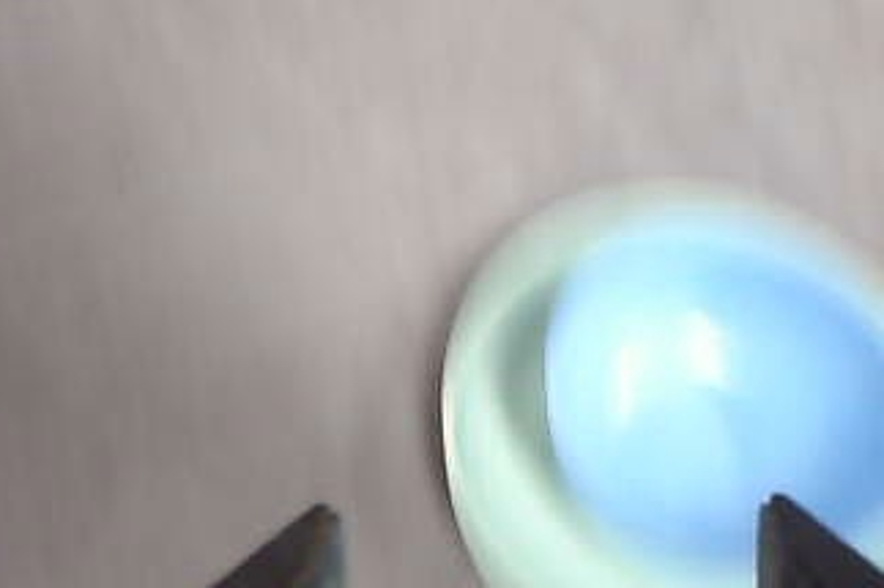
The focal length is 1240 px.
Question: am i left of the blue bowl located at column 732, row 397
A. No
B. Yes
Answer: B.

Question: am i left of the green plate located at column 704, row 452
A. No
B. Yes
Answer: B.

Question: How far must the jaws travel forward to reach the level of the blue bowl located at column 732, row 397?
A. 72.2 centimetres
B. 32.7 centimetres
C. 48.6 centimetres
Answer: B.

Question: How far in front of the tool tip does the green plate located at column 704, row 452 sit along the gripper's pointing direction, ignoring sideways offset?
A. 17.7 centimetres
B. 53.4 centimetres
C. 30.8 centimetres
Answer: C.

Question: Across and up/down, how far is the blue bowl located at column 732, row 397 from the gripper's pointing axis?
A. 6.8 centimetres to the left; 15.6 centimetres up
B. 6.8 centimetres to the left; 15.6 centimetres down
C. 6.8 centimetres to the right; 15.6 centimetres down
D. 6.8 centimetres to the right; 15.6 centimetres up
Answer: C.

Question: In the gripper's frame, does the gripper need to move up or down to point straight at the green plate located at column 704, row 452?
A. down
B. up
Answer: A.

